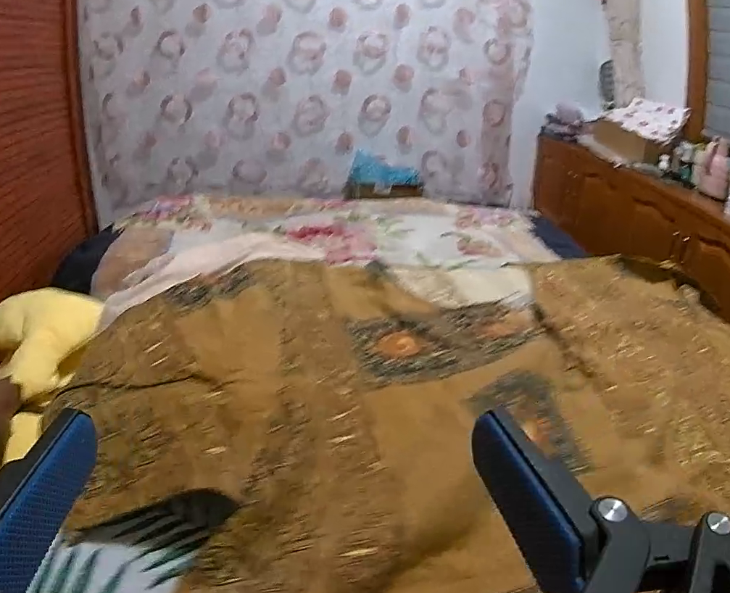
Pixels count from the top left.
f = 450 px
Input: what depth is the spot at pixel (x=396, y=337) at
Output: The distance from the camera to the spot at pixel (x=396, y=337) is 0.371 m.
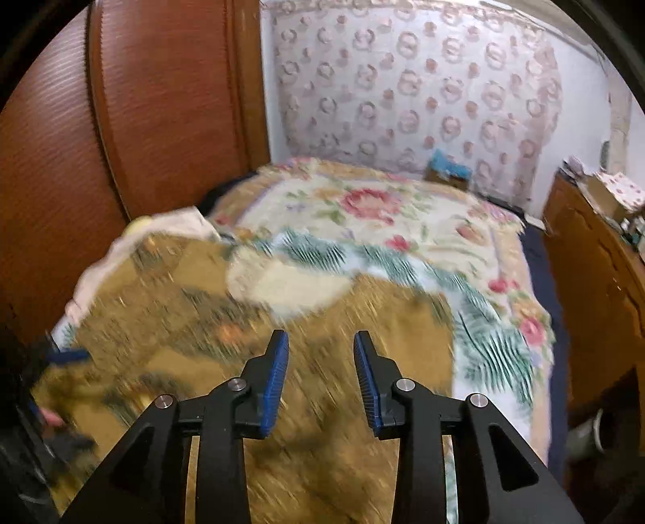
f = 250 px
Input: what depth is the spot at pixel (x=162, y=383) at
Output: The distance from the camera to the spot at pixel (x=162, y=383) is 0.203 m.
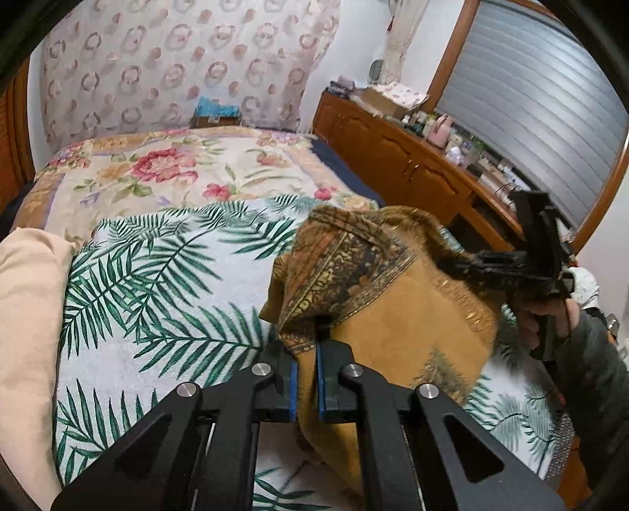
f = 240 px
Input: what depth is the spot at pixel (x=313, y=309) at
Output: The distance from the camera to the spot at pixel (x=313, y=309) is 0.092 m.
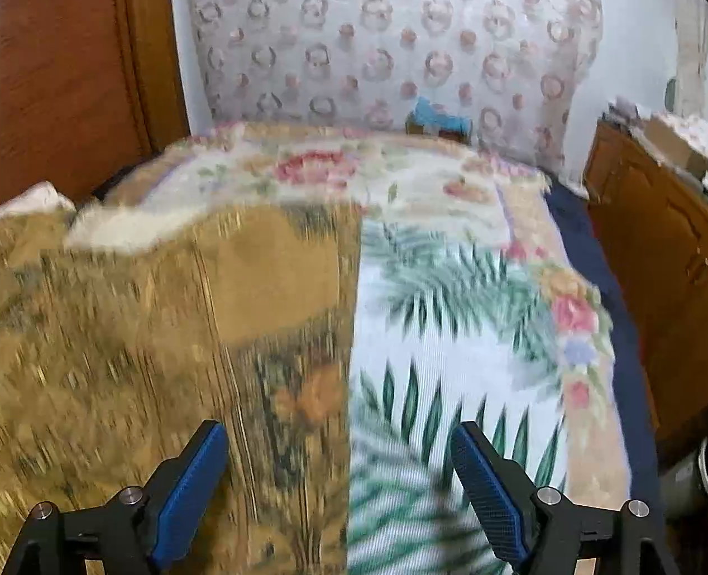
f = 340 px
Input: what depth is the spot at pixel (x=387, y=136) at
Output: The distance from the camera to the spot at pixel (x=387, y=136) is 1.225 m.
